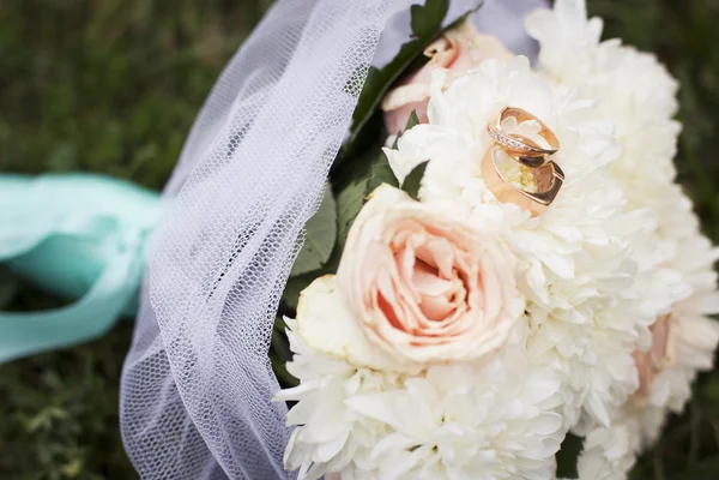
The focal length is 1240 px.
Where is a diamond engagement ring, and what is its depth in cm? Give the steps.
Position in the image: (523, 142)
Edges: (497, 121), (551, 157)
Size in pixels = sqrt((551 - 497)^2 + (157 - 121)^2) = 65 px
Real size ≈ 1.9 cm
Distance from the camera = focal length * real size / size in pixels = 1240 * 1.9 / 65 = 36.2 cm
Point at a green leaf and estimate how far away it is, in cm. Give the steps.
Position in the image: (318, 237)
Edges: (306, 273), (331, 187)
Size in pixels = sqrt((331 - 306)^2 + (273 - 187)^2) = 90 px
Real size ≈ 2.8 cm
Distance from the camera = focal length * real size / size in pixels = 1240 * 2.8 / 90 = 38.6 cm
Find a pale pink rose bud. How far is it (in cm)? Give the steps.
Position in the image: (426, 281)
Edges: (351, 231), (505, 336)
Size in pixels = sqrt((505 - 351)^2 + (336 - 231)^2) = 186 px
Real size ≈ 5.1 cm
Distance from the camera = focal length * real size / size in pixels = 1240 * 5.1 / 186 = 34.0 cm
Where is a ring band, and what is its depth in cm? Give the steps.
Position in the image: (517, 195)
Edges: (482, 172), (556, 193)
Size in pixels = sqrt((556 - 482)^2 + (193 - 172)^2) = 77 px
Real size ≈ 2.2 cm
Distance from the camera = focal length * real size / size in pixels = 1240 * 2.2 / 77 = 35.4 cm
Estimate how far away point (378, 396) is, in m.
0.344
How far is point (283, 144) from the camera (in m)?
0.395
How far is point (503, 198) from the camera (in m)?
0.359
